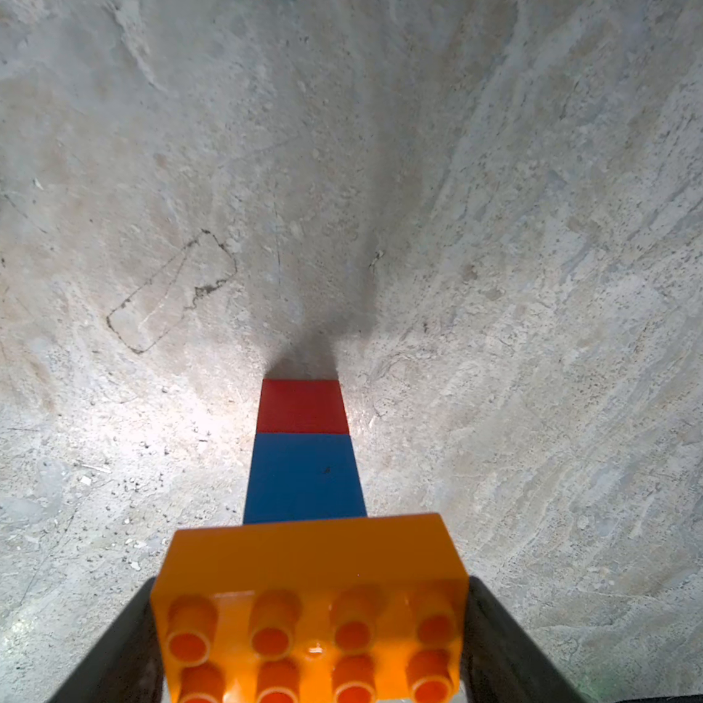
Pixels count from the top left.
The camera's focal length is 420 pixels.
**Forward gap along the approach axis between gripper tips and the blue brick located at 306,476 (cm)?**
3.6 centimetres.

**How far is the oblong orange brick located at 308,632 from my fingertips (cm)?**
1.2 centimetres.

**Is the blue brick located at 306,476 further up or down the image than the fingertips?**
Up.

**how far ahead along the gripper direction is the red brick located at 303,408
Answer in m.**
0.071 metres.

